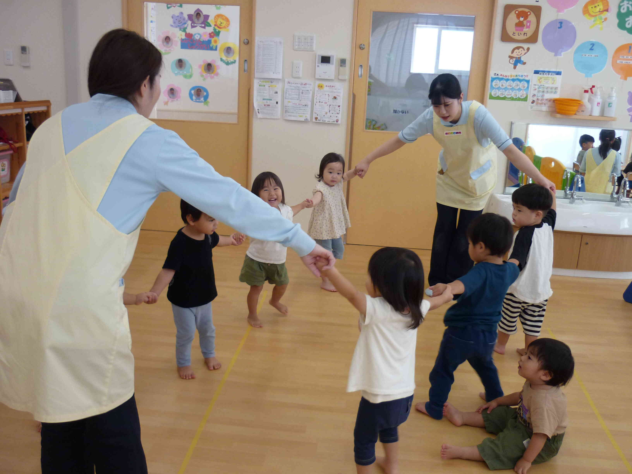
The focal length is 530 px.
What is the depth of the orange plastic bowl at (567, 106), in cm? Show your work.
Edges: (553, 100), (582, 102)
True size ≈ 21.9 cm
Apparent size = √((582 − 553)² + (102 − 100)²) = 29 px
Depth = focal length × true size ÷ apparent size = 530 × 21.9 ÷ 29 = 400.2 cm
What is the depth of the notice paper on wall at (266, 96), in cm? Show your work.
Edges: (267, 79), (268, 118)
True size ≈ 31.4 cm
Apparent size = √((268 − 267)² + (118 − 79)²) = 39 px
Depth = focal length × true size ÷ apparent size = 530 × 31.4 ÷ 39 = 426.7 cm
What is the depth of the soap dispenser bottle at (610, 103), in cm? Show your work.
Edges: (613, 86), (610, 117)
True size ≈ 22.9 cm
Apparent size = √((613 − 610)² + (117 − 86)²) = 31 px
Depth = focal length × true size ÷ apparent size = 530 × 22.9 ÷ 31 = 391.5 cm
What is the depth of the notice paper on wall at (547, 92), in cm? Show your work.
Edges: (545, 70), (545, 111)
True size ≈ 31.2 cm
Apparent size = 111 − 70 = 41 px
Depth = focal length × true size ÷ apparent size = 530 × 31.2 ÷ 41 = 403.3 cm
